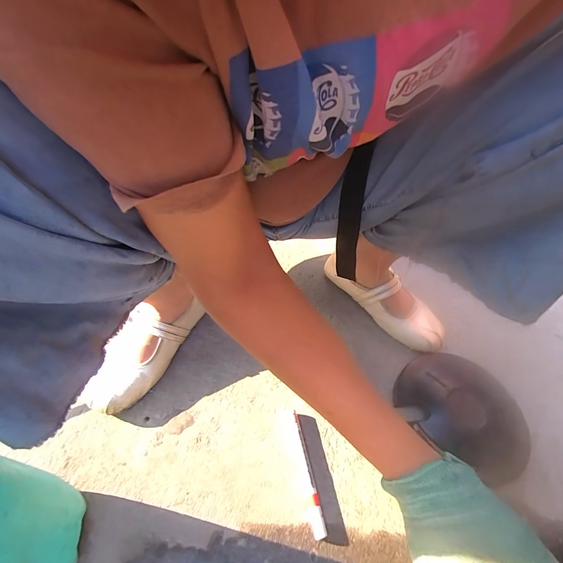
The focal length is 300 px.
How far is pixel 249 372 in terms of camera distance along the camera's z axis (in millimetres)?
486

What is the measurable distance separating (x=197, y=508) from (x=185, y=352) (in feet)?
0.720

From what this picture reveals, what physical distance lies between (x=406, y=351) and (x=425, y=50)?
0.436 metres

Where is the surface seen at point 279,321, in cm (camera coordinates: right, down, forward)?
(-0.1, 3.5, 26.6)

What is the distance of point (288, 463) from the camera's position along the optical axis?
39.8 centimetres

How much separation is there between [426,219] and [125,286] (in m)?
0.333

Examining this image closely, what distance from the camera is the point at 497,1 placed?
0.589 ft

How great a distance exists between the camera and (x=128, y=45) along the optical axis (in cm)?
12.6

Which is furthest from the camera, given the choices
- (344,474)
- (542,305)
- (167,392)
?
(167,392)

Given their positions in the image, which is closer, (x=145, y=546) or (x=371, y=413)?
(x=371, y=413)

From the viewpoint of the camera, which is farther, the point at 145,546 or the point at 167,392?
the point at 167,392

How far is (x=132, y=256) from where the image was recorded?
21.8 cm

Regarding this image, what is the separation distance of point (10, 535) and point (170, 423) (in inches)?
8.21

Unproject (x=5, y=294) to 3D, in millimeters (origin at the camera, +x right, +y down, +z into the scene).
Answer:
(-158, 8, 175)

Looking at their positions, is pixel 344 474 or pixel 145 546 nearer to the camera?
pixel 145 546

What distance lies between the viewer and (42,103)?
133 millimetres

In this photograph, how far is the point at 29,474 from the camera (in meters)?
0.269

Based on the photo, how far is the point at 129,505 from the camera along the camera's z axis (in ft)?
1.187

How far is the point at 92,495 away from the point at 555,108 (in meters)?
0.589

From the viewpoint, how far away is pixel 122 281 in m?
0.244

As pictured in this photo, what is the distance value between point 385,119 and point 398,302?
35.4 centimetres

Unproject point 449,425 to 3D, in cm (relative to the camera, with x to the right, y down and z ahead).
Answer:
(23.0, 19.7, 41.6)

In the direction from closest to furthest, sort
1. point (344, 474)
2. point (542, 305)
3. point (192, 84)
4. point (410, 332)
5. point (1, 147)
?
1. point (1, 147)
2. point (192, 84)
3. point (542, 305)
4. point (344, 474)
5. point (410, 332)
